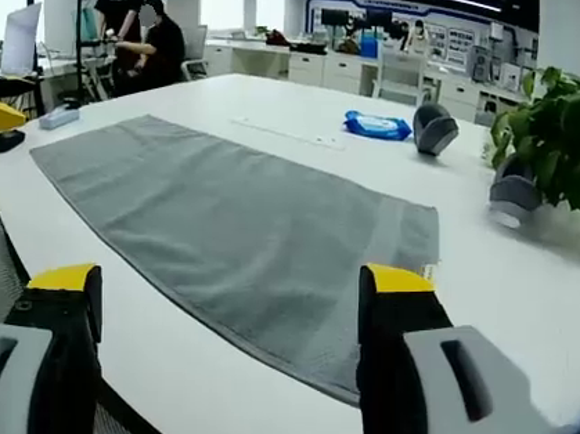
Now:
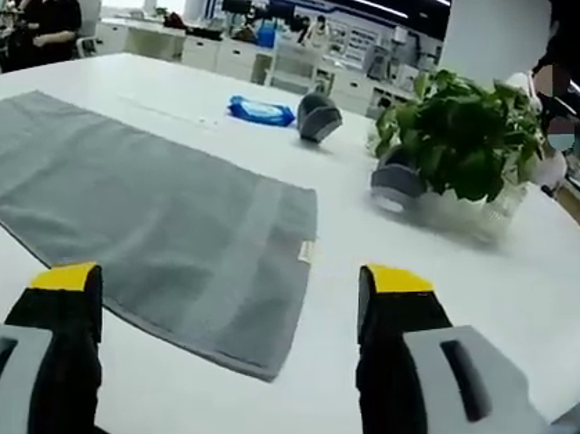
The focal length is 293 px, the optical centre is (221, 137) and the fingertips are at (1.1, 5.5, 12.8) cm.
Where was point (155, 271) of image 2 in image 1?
[277, 299]
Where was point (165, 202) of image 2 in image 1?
[285, 225]
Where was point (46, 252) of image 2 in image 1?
[162, 279]
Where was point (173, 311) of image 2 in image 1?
[293, 342]
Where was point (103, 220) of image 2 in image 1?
[223, 245]
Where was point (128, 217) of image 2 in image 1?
[248, 242]
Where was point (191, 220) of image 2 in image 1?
[314, 244]
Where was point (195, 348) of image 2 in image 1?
[312, 381]
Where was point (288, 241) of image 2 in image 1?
[412, 264]
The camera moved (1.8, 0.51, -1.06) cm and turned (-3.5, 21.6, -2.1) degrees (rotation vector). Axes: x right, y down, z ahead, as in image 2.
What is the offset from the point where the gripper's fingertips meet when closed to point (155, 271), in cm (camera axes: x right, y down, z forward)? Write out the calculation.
Same point in image 1: (277, 299)
Lens distortion: too large to triangulate
Depth: about 26.5 cm
Right of the camera: about -6.6 cm
Down from the camera: about 13.4 cm
From the fingertips = (right, down, depth) - fingertips = (-6.6, 13.4, 26.5) - (1.1, 5.5, 12.8) = (-7.7, 7.9, 13.7) cm
Between the fingers? no
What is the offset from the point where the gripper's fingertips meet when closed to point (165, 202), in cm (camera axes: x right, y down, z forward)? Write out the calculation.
Same point in image 1: (285, 225)
Lens distortion: small
Corrected for the turn = (285, 225) rotated by (3.5, -21.6, 2.1) degrees = (170, 205)
Disparity in x = 170 - 165 = 5 px, too small to triangulate
Depth: about 37.3 cm
Right of the camera: about -7.4 cm
Down from the camera: about 8.5 cm
From the fingertips = (right, down, depth) - fingertips = (-7.4, 8.5, 37.3) - (1.1, 5.5, 12.8) = (-8.5, 3.0, 24.5) cm
Between the fingers? no
